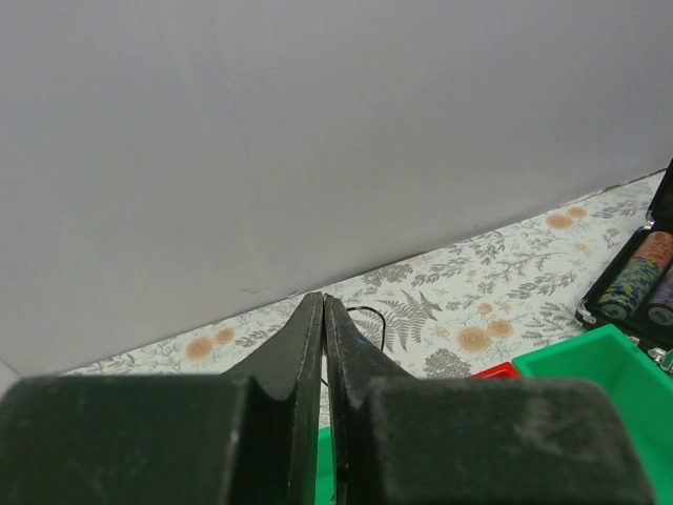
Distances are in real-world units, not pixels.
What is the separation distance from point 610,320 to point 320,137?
0.410m

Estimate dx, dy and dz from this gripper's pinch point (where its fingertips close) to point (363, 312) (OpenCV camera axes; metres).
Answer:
(0.053, 0.065, 0.455)

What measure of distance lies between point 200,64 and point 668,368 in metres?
0.590

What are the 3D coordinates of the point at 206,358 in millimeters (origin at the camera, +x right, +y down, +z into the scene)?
(-175, 146, 591)

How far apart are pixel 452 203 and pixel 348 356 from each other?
586 mm

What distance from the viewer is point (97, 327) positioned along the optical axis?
577 mm

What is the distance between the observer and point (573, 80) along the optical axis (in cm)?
56.3

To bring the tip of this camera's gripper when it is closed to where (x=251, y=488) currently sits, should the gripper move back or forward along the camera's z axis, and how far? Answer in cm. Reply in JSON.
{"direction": "back", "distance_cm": 11.5}

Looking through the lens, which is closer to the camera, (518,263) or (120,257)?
(120,257)

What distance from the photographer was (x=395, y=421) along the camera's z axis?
0.032 m

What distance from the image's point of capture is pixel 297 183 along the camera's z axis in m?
0.528

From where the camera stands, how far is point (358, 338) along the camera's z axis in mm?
101

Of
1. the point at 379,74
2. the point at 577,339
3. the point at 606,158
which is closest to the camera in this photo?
the point at 577,339

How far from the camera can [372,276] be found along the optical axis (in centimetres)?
65.9

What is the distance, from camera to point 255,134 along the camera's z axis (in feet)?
1.543

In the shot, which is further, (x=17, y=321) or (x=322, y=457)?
(x=17, y=321)

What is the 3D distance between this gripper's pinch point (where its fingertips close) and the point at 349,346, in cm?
5.5

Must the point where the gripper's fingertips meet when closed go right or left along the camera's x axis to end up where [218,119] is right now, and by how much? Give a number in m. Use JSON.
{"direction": "left", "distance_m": 0.118}

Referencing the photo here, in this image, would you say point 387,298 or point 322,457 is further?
point 387,298

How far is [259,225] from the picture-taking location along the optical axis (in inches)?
21.68

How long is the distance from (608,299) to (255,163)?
45.9cm

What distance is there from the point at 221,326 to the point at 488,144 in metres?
0.476

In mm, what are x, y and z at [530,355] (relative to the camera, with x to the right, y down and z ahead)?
(209, 102, 422)

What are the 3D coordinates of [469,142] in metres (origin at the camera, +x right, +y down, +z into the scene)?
(0.197, -0.158, 0.572)

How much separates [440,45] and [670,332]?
0.434 m

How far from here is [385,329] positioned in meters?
0.577

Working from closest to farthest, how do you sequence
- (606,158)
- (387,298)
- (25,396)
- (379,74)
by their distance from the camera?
(25,396)
(379,74)
(387,298)
(606,158)
